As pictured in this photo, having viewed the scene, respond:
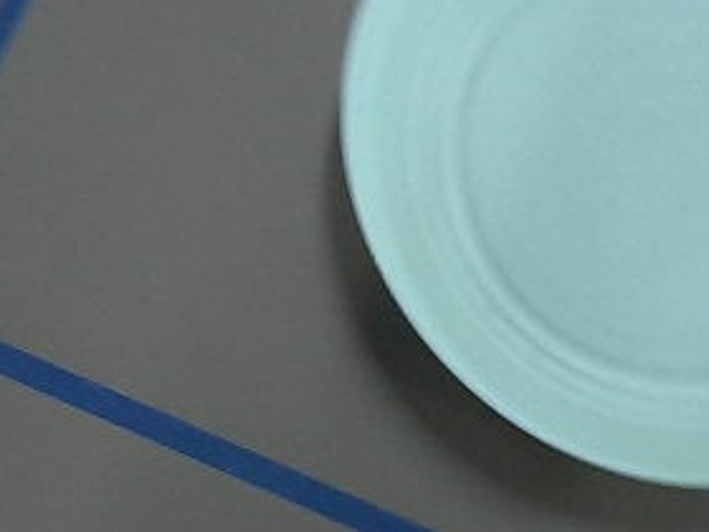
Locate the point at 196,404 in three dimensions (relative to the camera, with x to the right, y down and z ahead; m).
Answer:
(-0.052, 0.046, 0.396)

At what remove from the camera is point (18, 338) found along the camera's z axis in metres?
0.410

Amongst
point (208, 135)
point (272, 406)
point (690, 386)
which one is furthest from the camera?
point (208, 135)

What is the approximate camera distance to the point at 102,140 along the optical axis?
42.8 centimetres

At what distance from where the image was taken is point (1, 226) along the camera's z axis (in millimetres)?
423

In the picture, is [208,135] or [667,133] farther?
[208,135]

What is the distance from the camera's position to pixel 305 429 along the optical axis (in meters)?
0.389

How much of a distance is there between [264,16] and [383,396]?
0.145m

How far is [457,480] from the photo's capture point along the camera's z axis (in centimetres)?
37.8

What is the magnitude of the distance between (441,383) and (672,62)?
0.136m

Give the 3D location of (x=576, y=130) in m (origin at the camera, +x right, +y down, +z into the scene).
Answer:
(0.075, -0.046, 0.397)

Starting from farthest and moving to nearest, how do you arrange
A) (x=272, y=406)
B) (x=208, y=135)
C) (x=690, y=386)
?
(x=208, y=135) → (x=272, y=406) → (x=690, y=386)

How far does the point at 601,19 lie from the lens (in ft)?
1.332

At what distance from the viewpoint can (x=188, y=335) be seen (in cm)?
40.3

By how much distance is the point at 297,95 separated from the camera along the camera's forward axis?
424 millimetres

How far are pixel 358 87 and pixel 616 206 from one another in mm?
94

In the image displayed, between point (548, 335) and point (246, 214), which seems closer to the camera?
point (548, 335)

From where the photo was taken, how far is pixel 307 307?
401 mm

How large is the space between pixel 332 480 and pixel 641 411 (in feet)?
0.340

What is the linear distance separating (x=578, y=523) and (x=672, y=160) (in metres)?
0.126

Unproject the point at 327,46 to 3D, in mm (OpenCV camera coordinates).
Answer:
(-8, -77, 428)

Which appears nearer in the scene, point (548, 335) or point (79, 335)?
point (548, 335)
